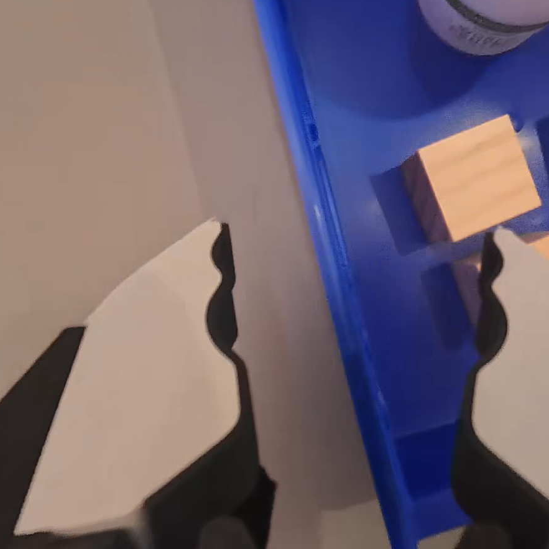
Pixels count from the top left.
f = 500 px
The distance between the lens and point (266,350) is twenty-three centimetres.
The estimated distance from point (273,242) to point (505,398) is seventeen centimetres.
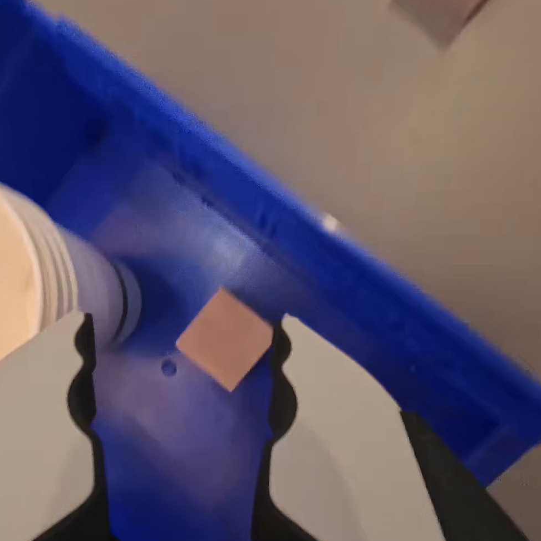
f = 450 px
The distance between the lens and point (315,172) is twenty-eight centimetres.
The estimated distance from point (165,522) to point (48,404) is twenty-two centimetres.
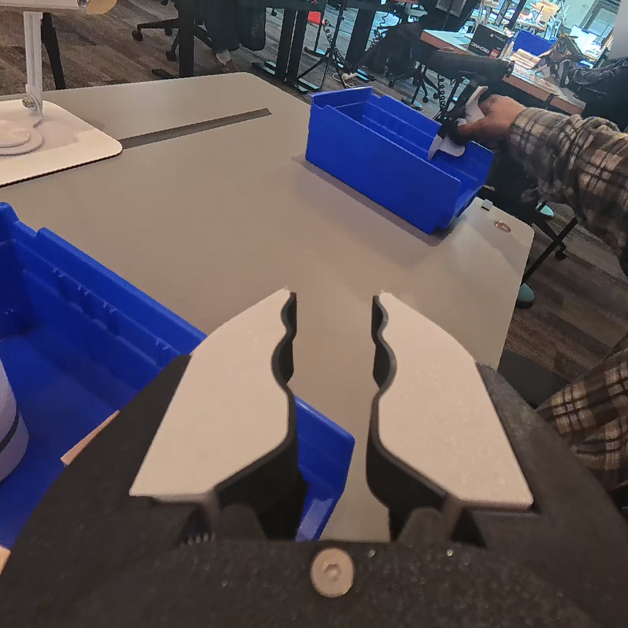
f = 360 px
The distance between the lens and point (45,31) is one hundred fourteen centimetres.
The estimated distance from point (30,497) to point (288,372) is twenty-four centimetres.
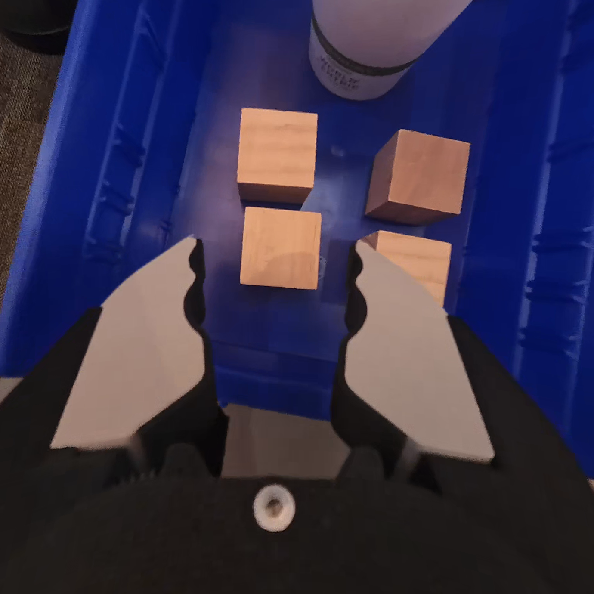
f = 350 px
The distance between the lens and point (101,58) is eleven centimetres.
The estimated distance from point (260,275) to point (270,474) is twelve centimetres.
